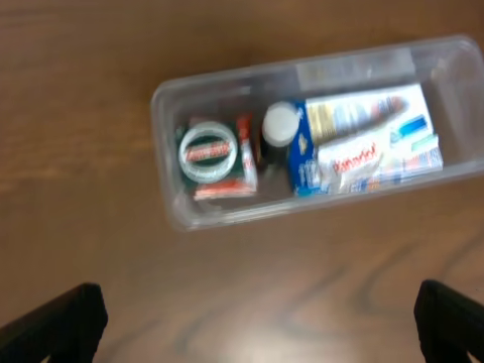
Which of the small white-capped bottle @ x=279, y=125 or the container @ x=462, y=61 is the shorter distance from the camera? Answer in a sentence. -> The small white-capped bottle is nearer.
Tell me how wide the small white-capped bottle @ x=279, y=125 is. Measure in inches. Tell me briefly. -> 1.2 inches or so.
In three-dimensional space, how far apart are the small white-capped bottle @ x=279, y=125 and the container @ x=462, y=61 (inches)? Tell me briefly. -> ~8.4 inches
